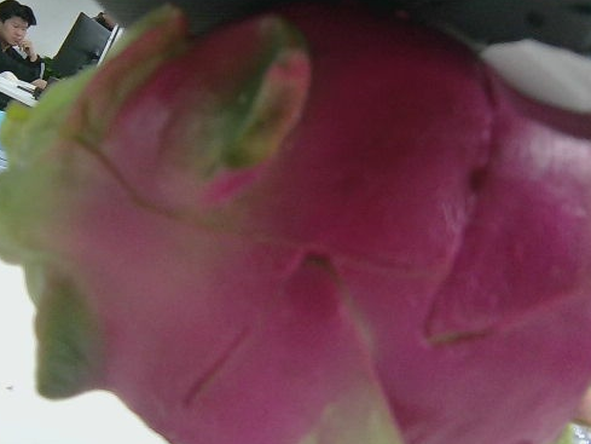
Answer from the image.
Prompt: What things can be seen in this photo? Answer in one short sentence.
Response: A large pink dragon fruit is up close, with a person and a dark monitor in the background.

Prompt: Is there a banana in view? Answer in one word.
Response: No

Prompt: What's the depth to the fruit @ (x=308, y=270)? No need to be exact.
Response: 8 centimetres

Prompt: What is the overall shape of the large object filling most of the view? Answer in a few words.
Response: Rounded, with leafy flaps

